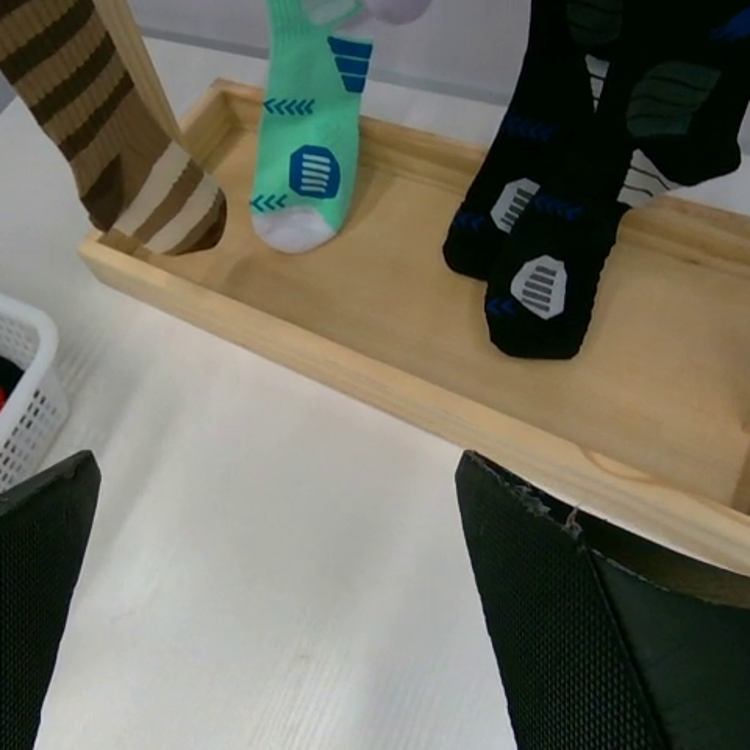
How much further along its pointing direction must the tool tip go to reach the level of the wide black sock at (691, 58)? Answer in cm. 25 cm forward.
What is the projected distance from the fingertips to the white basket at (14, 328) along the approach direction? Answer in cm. Something like 26 cm.
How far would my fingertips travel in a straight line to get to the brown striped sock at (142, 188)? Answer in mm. Around 285 mm to the brown striped sock at (142, 188).
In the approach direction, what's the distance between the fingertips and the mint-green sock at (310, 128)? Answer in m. 0.41 m along the approach axis.
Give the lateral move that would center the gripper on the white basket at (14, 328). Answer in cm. Around 21 cm left.
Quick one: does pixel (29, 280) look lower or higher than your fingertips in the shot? In the shot, pixel (29, 280) appears higher than the fingertips.
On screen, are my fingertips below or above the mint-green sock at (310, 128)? In the image, the fingertips are below the mint-green sock at (310, 128).
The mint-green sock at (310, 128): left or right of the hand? The mint-green sock at (310, 128)? right.
